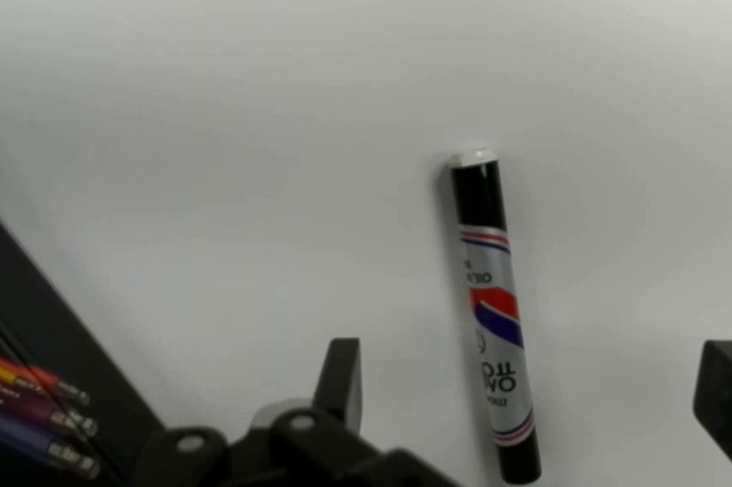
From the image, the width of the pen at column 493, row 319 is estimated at 0.6 inches.
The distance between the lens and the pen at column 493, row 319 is 8.3 inches.
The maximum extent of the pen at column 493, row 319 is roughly 4.7 inches.
